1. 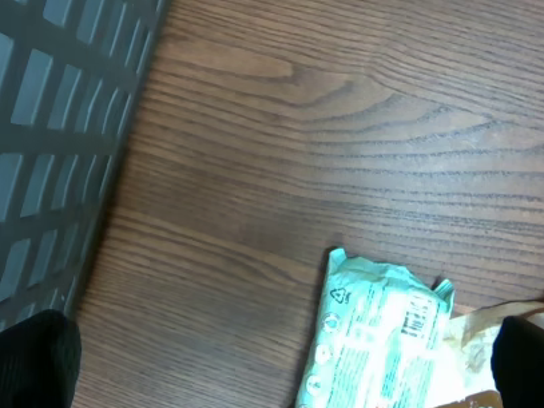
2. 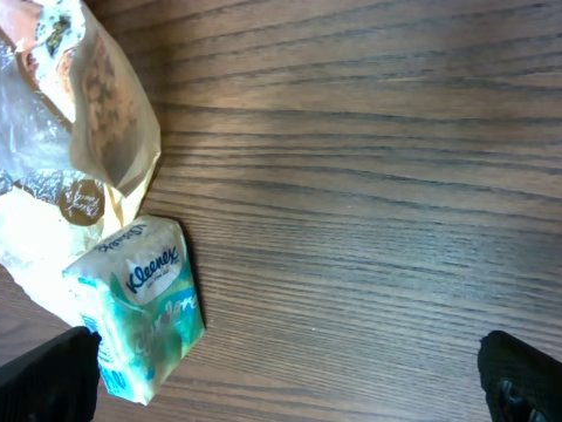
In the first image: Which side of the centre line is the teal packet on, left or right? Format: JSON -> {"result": "right"}
